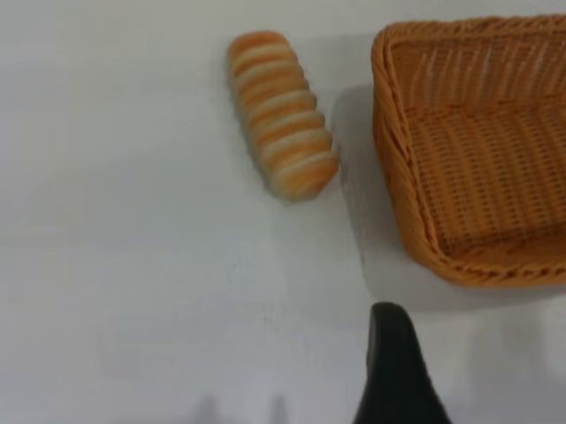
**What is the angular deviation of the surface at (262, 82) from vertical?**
72 deg.

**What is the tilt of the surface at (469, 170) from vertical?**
88 deg.

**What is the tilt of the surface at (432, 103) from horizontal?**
61 deg.

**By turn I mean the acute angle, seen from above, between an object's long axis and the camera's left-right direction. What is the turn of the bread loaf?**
72 deg.

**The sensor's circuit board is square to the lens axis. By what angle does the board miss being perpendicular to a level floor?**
67 deg.

